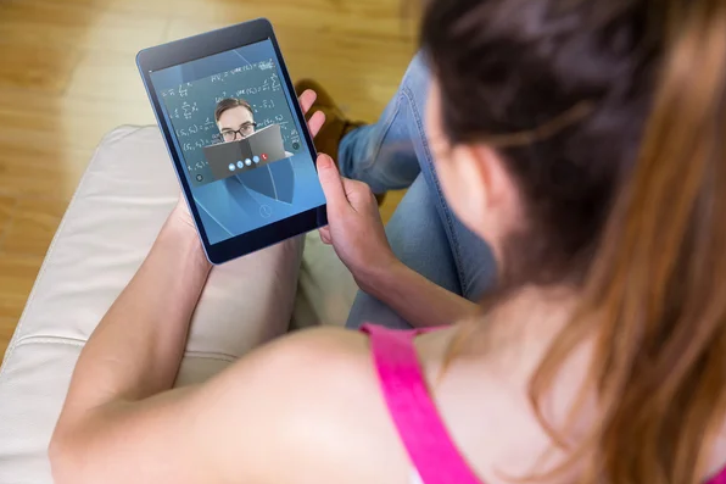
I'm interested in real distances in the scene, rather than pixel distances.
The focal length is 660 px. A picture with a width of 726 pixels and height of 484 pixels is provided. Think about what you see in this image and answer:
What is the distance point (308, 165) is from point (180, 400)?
0.33m

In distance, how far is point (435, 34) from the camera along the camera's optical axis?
14.1 inches

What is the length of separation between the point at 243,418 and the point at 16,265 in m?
0.98

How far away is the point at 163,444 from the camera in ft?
1.70

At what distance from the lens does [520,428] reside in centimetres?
42

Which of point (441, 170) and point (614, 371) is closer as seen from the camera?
point (614, 371)

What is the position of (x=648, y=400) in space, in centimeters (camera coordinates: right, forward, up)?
(16, 37, -9)

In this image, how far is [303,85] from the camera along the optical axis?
1.31 m

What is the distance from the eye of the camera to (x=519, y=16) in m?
0.31

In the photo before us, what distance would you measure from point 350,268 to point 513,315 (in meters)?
0.37

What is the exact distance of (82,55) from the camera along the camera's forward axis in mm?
1528

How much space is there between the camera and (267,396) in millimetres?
454

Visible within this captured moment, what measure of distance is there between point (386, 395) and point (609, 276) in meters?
0.16

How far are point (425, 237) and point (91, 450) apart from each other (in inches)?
18.3

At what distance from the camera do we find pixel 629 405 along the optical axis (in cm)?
38

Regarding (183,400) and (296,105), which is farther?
(296,105)

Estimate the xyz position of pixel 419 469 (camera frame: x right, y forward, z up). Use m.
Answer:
(0.04, 0.42, -0.14)

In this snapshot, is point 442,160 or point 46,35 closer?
point 442,160

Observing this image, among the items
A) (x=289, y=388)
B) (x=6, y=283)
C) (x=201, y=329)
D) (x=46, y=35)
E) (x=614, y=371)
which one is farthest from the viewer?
(x=46, y=35)

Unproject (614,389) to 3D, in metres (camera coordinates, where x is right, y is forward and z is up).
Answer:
(0.14, 0.37, -0.08)

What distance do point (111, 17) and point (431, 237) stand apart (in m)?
1.14

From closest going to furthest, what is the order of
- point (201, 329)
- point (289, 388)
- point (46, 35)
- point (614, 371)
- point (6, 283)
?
point (614, 371), point (289, 388), point (201, 329), point (6, 283), point (46, 35)

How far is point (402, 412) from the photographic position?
0.42m
